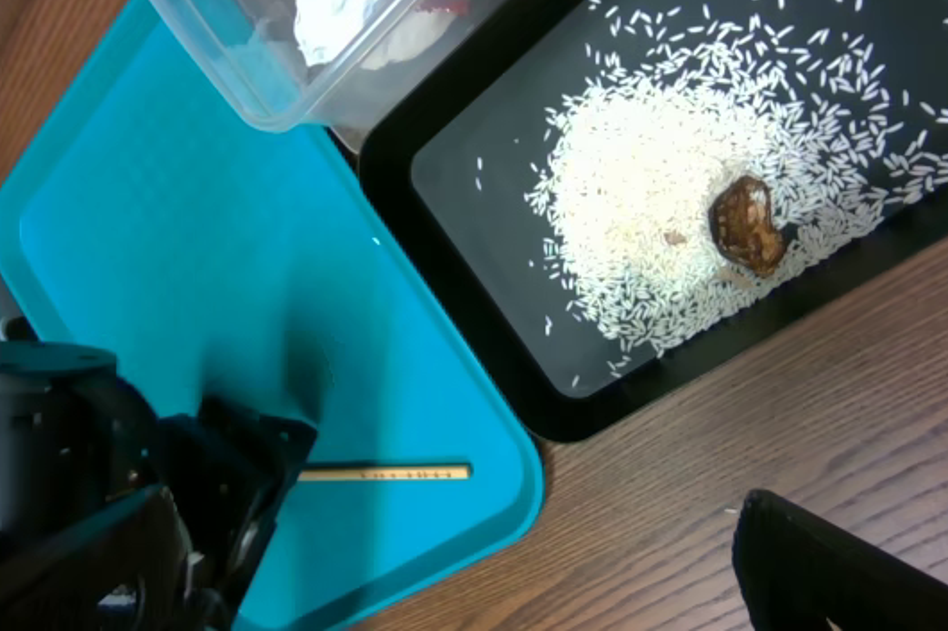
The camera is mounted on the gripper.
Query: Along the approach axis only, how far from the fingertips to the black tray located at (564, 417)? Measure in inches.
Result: 7.3in
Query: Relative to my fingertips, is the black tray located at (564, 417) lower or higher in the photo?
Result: higher
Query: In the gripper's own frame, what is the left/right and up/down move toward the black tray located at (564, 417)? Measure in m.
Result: right 0.057m / down 0.111m
